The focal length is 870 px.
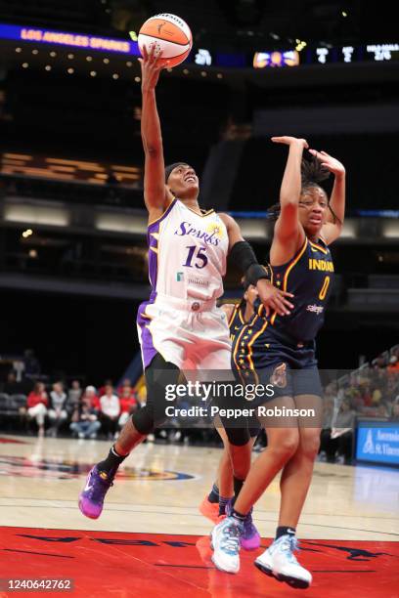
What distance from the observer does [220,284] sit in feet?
17.6

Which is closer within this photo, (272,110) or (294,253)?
(294,253)

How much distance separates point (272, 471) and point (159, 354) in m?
1.00

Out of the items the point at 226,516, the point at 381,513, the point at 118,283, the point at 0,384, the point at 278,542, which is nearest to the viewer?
the point at 278,542

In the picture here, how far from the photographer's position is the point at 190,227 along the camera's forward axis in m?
5.26

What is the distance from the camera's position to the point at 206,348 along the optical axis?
17.4 feet

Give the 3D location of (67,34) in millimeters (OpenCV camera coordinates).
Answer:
(-4461, -8972, 29344)

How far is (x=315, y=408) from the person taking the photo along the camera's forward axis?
468cm

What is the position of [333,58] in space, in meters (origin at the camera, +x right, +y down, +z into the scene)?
(4.68, -8.39, 30.09)

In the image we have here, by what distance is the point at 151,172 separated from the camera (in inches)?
205

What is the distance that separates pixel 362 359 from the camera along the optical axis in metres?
28.2

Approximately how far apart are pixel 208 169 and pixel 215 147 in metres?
1.45

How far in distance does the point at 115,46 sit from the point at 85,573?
1065 inches

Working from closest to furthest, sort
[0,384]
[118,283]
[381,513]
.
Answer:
1. [381,513]
2. [0,384]
3. [118,283]

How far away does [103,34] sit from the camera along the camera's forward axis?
2975 centimetres

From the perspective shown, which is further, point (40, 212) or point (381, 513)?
point (40, 212)

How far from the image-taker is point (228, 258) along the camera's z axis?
18.2ft

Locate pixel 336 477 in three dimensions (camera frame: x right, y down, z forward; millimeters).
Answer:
(2072, 2691, 13047)

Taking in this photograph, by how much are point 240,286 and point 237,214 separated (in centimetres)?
261

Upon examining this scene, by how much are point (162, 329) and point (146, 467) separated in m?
7.96

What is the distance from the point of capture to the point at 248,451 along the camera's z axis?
17.8 ft

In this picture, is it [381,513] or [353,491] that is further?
[353,491]

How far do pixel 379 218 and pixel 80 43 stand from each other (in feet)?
38.2
